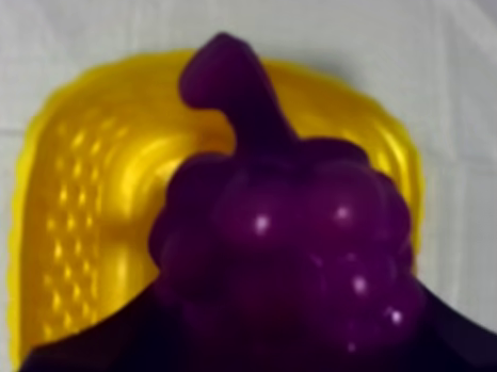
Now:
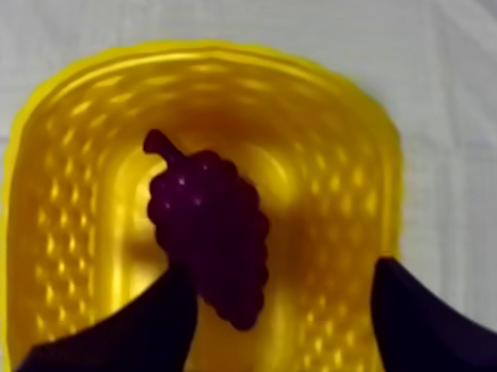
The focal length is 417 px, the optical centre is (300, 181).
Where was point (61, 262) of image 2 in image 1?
[67, 267]
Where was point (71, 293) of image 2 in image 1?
[76, 297]
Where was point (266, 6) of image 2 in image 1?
[279, 7]
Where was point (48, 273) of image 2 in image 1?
[55, 279]
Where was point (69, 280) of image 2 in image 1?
[74, 284]
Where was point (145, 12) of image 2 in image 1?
[155, 5]
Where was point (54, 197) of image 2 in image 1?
[63, 201]
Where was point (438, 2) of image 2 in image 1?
[449, 13]
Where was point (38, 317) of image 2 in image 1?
[45, 323]
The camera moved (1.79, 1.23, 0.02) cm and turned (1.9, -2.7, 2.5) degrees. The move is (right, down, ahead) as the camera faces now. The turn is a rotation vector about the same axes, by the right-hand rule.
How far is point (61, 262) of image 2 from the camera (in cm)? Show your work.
Match in image 1: (67, 267)
Lens distortion: too large to triangulate
Depth by eye: about 19.4 cm
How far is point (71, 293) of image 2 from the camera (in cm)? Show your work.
Match in image 1: (76, 297)
Lens distortion: too large to triangulate
Depth by eye: about 20.3 cm
